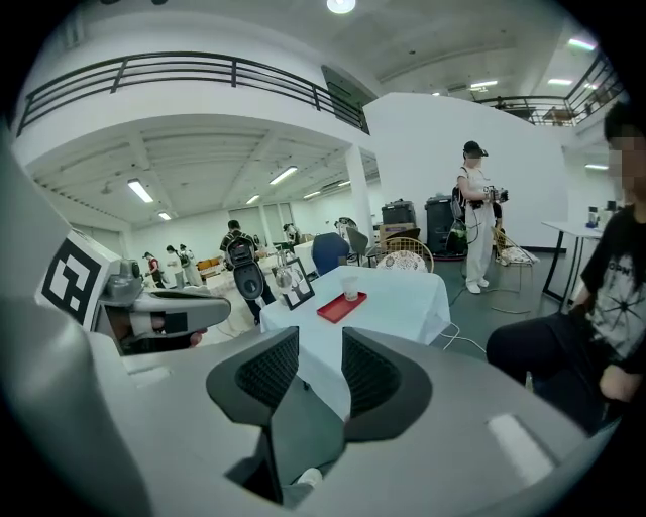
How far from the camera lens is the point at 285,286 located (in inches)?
20.50

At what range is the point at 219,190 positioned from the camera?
3747 millimetres

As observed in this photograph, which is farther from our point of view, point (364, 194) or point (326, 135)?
point (364, 194)

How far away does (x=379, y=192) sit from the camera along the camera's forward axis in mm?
5113

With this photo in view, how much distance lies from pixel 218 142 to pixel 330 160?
250.9 cm

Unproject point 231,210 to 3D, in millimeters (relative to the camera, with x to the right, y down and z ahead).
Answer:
(-3337, -1646, 5036)

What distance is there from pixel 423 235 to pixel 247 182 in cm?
460.2

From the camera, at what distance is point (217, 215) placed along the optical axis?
505.3 centimetres

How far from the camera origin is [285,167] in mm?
3579

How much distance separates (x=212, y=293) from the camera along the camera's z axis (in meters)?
1.715

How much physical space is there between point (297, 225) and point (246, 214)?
197.8 cm

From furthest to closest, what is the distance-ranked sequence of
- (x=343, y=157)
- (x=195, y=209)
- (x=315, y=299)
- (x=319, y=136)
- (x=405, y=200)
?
1. (x=195, y=209)
2. (x=343, y=157)
3. (x=405, y=200)
4. (x=319, y=136)
5. (x=315, y=299)

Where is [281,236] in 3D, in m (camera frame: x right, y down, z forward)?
(-1.549, -0.693, 5.611)

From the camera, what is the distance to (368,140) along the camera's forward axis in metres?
2.875

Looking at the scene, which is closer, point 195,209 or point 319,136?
point 319,136

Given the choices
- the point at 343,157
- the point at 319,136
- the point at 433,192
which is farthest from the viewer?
the point at 343,157

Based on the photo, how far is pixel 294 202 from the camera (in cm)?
535.8

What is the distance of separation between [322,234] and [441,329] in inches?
52.99

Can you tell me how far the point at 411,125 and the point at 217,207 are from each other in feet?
20.676

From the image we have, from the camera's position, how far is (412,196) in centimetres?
267.5

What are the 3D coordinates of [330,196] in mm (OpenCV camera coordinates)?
(323, -2299, 5742)

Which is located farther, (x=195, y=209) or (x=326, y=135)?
(x=195, y=209)

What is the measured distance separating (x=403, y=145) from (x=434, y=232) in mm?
1864
